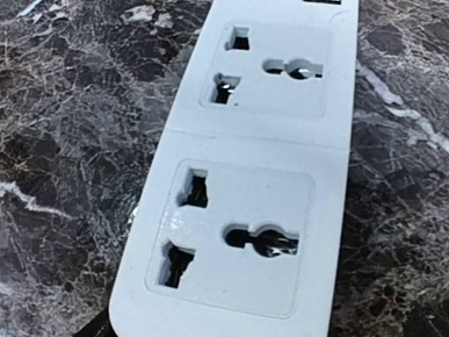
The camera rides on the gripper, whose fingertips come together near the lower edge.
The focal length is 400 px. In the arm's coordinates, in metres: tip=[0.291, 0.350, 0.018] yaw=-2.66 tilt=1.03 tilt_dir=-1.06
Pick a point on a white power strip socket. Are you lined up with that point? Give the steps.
White power strip socket: at (223, 291)
Where the gripper would land, going straight down: (271, 329)
Offset right in the image ≈ -0.009 m
Offset up in the image ≈ 0.006 m
Image right, in the arm's axes = (cos(yaw), sin(yaw)) = (cos(-2.66), sin(-2.66)) = (-0.886, -0.463)
Image up, in the arm's axes = (-sin(yaw), cos(yaw)) = (0.463, -0.886)
Move = offset right · image right + offset up · image up = -0.009 · (-0.886, -0.463) + 0.006 · (0.463, -0.886) = (0.011, -0.001) m
Goal = tip + move = (0.291, 0.350) + (0.011, -0.001) = (0.302, 0.349) m
Length of the move = √(0.011² + (-0.001)²) = 0.011 m
Lined up (within 0.02 m)? 0.011 < 0.02, so yes
